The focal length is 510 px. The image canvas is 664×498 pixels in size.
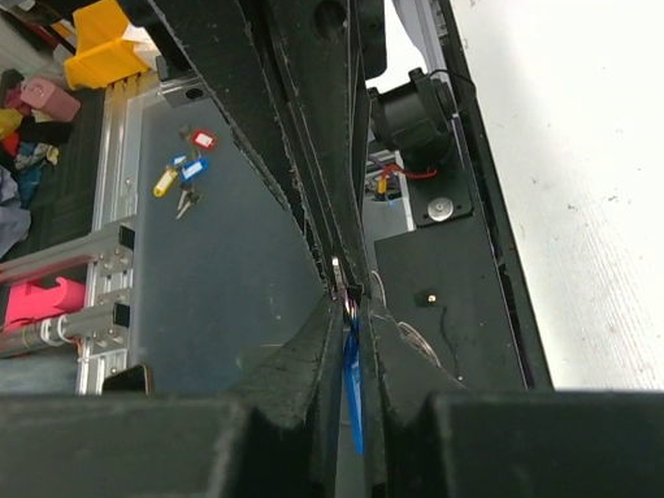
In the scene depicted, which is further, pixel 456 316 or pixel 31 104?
pixel 31 104

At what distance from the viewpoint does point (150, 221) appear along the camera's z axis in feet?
2.586

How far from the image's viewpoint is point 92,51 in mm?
861

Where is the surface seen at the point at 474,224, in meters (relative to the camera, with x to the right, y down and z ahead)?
(0.163, -0.028, 0.576)

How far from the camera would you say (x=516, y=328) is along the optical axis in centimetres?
52.4

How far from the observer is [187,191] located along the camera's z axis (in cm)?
77.1

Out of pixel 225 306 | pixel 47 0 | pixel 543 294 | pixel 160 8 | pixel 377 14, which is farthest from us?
pixel 47 0

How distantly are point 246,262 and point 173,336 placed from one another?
14.0 centimetres

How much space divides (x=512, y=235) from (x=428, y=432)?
55.1cm

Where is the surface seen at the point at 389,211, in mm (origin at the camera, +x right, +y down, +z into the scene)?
(71, -46, 628)

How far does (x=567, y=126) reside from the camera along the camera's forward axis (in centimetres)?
57.1

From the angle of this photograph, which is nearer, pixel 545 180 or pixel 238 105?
pixel 238 105

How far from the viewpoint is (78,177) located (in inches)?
87.15

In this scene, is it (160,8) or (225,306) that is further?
(225,306)

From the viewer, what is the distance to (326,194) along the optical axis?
0.138m

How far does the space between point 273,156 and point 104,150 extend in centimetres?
85.2

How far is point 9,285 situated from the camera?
2.853 ft

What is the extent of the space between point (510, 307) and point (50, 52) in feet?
8.381

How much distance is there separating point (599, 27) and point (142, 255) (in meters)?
0.688

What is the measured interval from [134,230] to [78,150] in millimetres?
1742

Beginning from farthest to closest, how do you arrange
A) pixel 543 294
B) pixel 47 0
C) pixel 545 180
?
pixel 47 0 > pixel 545 180 > pixel 543 294

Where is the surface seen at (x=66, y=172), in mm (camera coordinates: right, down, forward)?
(-1145, -332, 2263)

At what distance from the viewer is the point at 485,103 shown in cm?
62.3
